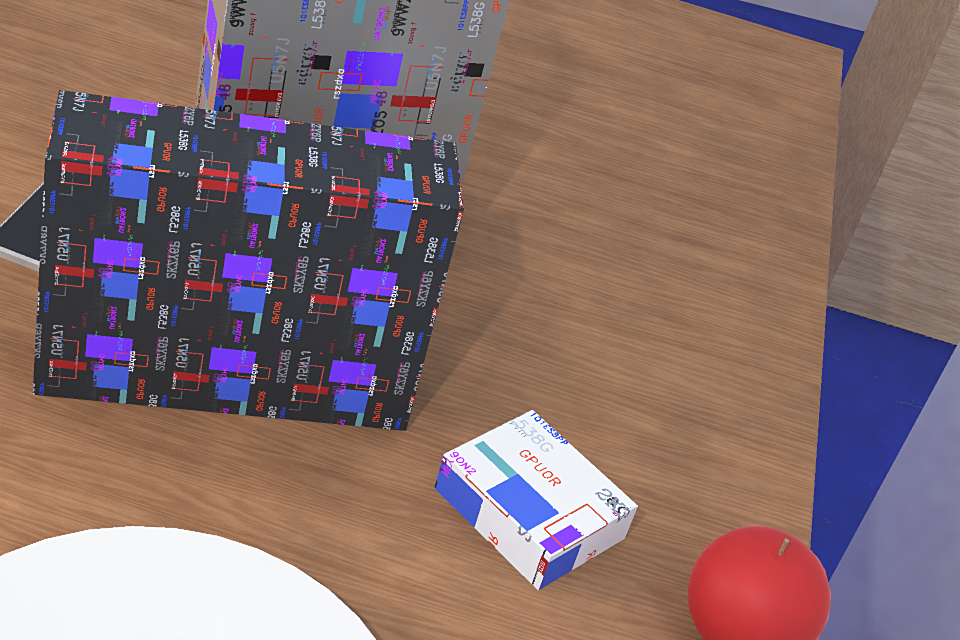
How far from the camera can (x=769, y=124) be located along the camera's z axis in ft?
4.163

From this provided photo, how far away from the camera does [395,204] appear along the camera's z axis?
0.817 m

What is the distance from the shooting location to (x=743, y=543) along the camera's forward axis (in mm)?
825

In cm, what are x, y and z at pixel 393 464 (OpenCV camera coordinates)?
(-4.8, 8.0, 90.3)

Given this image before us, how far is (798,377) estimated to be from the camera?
103.9 centimetres

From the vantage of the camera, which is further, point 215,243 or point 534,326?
point 534,326

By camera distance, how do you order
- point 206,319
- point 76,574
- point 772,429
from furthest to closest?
1. point 772,429
2. point 206,319
3. point 76,574

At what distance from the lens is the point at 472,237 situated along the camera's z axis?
1076 millimetres

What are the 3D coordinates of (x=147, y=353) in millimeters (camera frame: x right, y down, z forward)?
(-178, 18, 870)

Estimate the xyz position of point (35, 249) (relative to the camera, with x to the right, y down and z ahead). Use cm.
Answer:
(-26.3, -4.2, 96.2)

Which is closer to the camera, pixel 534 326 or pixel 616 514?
pixel 616 514

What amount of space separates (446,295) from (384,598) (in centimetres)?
25.2

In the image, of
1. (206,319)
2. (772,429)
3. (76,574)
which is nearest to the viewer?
(76,574)

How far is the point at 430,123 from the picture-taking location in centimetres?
96.0

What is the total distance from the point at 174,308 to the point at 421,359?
0.447ft

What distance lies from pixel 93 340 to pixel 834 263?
1.617 m

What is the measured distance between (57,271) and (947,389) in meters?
0.982

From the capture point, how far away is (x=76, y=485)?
0.843 metres

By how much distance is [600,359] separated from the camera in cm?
101.0

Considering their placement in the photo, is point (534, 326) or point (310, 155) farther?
point (534, 326)

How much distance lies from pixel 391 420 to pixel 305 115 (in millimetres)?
182

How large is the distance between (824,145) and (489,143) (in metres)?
0.279

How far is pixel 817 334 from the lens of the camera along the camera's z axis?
3.535 ft
